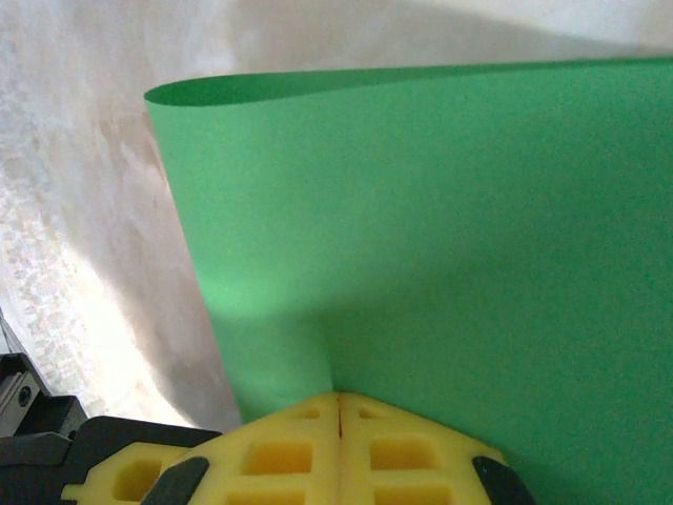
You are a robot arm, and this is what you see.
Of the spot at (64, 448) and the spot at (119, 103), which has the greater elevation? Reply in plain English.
The spot at (64, 448) is higher.

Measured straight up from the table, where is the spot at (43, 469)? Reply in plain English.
It's 5.0 cm up.

